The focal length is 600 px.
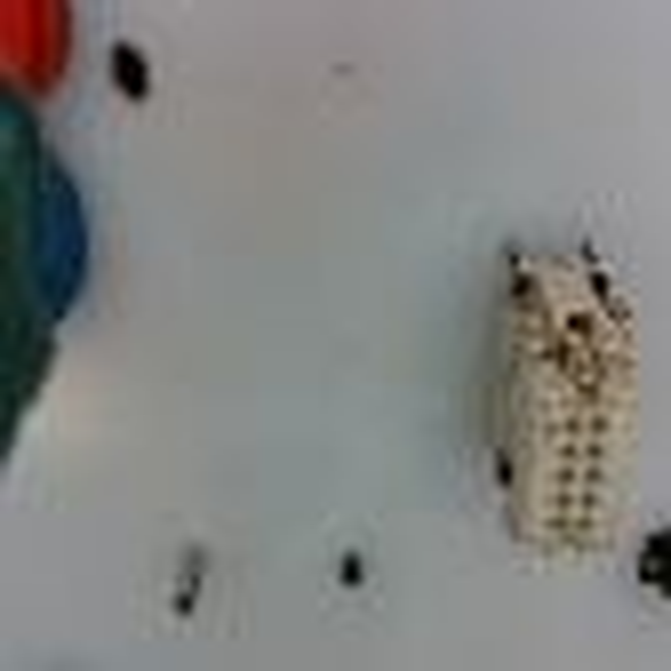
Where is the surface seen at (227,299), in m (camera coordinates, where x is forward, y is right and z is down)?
(0.265, -0.049, -0.017)

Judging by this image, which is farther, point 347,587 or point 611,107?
point 347,587

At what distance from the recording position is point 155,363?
28.0cm

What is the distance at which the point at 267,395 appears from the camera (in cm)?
27.5

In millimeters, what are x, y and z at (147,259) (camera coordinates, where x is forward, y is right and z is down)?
(264, -87, -36)

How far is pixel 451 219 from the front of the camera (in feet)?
0.799

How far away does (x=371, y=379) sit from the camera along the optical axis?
0.880ft

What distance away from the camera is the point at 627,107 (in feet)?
0.725

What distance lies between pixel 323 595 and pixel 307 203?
20.9 centimetres

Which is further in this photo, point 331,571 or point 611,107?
point 331,571

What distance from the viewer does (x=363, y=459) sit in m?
0.281

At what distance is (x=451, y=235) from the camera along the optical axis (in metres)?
0.246

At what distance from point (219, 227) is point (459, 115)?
11.1 centimetres

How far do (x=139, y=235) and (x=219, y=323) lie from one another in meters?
0.054

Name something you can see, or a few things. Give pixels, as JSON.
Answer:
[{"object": "red gear", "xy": [19, 43]}, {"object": "blue gear", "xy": [67, 251]}, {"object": "beige blocky connector", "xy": [563, 411]}]

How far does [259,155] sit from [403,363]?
0.109 m

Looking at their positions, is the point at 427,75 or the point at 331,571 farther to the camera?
the point at 331,571

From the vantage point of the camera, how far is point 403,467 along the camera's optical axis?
0.281 metres
